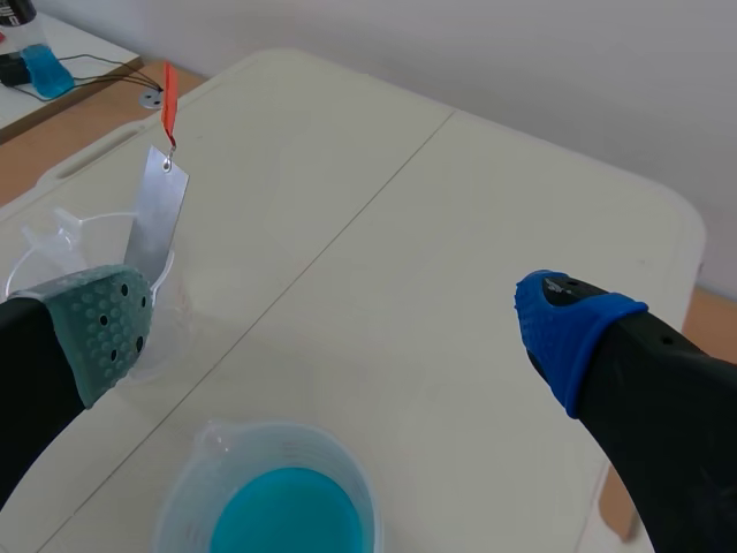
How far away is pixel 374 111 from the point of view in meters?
0.48

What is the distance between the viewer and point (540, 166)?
0.43 meters

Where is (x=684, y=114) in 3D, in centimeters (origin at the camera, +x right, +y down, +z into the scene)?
(35.0, -18.1, 50.3)

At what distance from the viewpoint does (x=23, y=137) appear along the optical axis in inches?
31.53

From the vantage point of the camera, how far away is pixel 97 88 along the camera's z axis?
0.89 meters

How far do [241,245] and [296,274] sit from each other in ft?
0.19

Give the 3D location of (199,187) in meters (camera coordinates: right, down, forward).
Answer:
(-0.163, -0.081, 0.417)

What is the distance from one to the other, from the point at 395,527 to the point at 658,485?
219mm

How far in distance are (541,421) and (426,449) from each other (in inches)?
3.08

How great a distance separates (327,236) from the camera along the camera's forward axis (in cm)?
38.0

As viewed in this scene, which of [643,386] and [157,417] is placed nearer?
[643,386]

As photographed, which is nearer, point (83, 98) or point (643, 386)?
point (643, 386)

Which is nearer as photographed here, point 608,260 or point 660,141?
point 608,260

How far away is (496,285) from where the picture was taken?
353mm

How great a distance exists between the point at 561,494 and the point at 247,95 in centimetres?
48.0

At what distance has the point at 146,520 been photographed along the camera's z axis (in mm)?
259

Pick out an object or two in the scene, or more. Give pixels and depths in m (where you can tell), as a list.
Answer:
- blue beaker (282,498)
- plate (156,219): 0.253 m

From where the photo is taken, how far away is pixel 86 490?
10.54 inches
